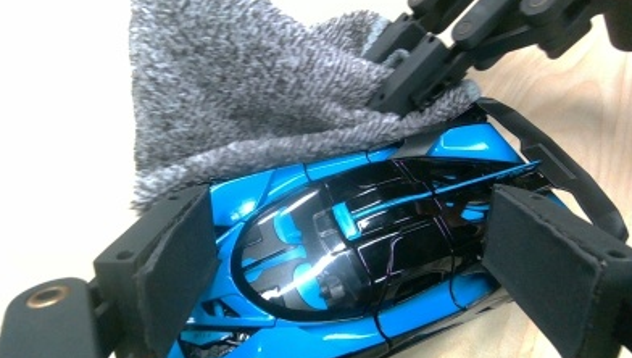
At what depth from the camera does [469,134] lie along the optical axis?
0.13m

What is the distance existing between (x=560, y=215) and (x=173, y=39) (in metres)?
0.11

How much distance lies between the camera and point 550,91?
20.8 cm

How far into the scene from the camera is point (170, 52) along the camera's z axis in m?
0.10

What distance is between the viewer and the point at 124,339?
6.2 cm

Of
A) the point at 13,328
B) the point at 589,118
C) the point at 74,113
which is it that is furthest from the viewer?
the point at 589,118

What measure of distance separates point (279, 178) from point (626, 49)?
0.608 feet

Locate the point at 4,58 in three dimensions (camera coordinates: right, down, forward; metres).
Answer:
(-0.154, -0.059, 0.173)

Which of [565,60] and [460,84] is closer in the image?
[460,84]

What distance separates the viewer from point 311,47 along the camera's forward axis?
0.12 m

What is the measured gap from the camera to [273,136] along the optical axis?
0.13 meters

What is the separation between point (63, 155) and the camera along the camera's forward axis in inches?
5.60

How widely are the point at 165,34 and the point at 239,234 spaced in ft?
0.20

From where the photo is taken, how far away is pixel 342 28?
15.6 centimetres

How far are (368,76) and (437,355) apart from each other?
10.0 cm

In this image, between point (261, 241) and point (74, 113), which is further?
point (74, 113)

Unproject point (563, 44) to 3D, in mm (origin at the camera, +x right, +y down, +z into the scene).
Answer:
(82, -45, 116)

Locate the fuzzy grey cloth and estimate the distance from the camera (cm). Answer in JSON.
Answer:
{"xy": [241, 87], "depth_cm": 11.9}
